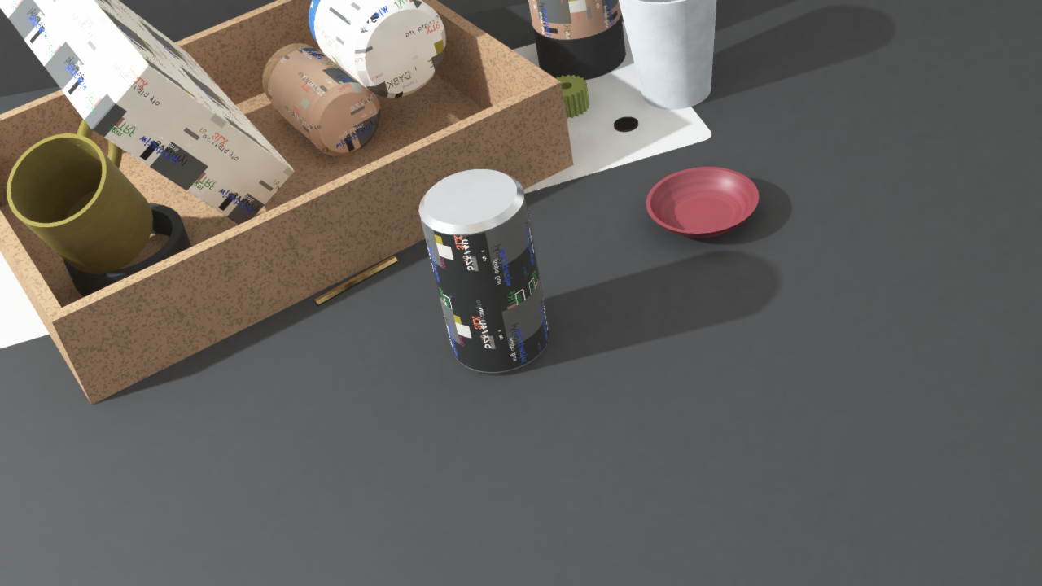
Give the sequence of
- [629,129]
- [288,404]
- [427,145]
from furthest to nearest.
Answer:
[629,129] > [427,145] > [288,404]

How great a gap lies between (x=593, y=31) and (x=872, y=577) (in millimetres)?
564

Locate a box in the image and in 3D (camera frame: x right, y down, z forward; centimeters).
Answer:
(152, 101), at (-24.5, -12.8, 92.0)

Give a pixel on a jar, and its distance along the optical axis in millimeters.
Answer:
[321, 99], 1089 millimeters

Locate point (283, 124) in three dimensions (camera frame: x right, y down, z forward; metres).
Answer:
(-0.203, -0.144, 1.183)

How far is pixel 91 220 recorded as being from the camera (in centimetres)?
95.2

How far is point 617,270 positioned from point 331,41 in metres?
0.310

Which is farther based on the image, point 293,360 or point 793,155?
point 793,155

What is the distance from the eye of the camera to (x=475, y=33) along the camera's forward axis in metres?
1.106

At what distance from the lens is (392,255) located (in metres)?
1.012

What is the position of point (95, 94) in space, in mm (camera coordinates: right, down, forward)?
(-283, -132, 920)

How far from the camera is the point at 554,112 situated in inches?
40.94

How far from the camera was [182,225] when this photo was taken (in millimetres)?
1044

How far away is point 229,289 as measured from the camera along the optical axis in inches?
37.67

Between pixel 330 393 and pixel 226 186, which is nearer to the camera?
pixel 330 393

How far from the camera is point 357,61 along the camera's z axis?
1064 millimetres

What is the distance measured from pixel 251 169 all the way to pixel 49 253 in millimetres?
204

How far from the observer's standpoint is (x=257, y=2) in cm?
149.5

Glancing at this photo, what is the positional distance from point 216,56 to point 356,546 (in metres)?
0.545
